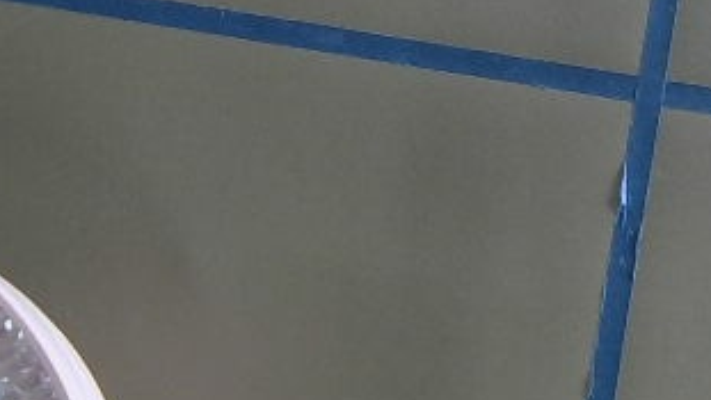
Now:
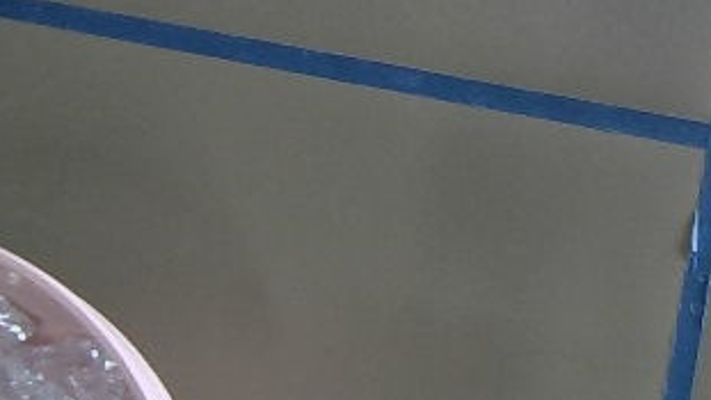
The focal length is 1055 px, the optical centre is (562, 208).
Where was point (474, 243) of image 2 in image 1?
[400, 202]
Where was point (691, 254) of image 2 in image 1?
[620, 208]
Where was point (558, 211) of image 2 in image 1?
[485, 167]
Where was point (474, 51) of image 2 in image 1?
[395, 7]
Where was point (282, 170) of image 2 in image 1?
[201, 133]
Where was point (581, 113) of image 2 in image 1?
[506, 67]
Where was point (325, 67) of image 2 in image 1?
[243, 27]
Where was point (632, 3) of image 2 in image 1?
out of view
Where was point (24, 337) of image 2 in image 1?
out of view
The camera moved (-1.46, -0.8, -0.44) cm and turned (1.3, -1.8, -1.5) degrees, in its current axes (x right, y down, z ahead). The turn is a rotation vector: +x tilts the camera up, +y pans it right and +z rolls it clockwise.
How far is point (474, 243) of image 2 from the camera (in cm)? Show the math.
Same point in image 1: (400, 202)
Lens distortion: small
With the camera's turn undone = (400, 202) rotated by (-1.3, 1.8, 1.5) degrees = (434, 222)
Disparity in x = 434 − 474 = -40 px
Pixels from centre = 434 − 562 = -128 px
Depth = (focal length × move right − pixels from centre × move ahead) ÷ disparity = (1055 × (-1.46) − (-128) × (-0.44)) ÷ (-40) = (-1540.3 − 56.32) ÷ (-40) = -1596.62 ÷ (-40) = 39.9 cm
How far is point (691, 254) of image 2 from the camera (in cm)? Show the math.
Same point in image 1: (620, 208)
Lens distortion: small
With the camera's turn undone = (620, 208) rotated by (-1.3, 1.8, 1.5) degrees = (653, 234)
Disparity in x = 653 − 691 = -38 px
Pixels from centre = 653 − 562 = 91 px
Depth = (focal length × move right − pixels from centre × move ahead) ÷ disparity = (1055 × (-1.46) − 91 × (-0.44)) ÷ (-38) = (-1540.3 − (-40.04)) ÷ (-38) = -1500.26 ÷ (-38) = 39.5 cm
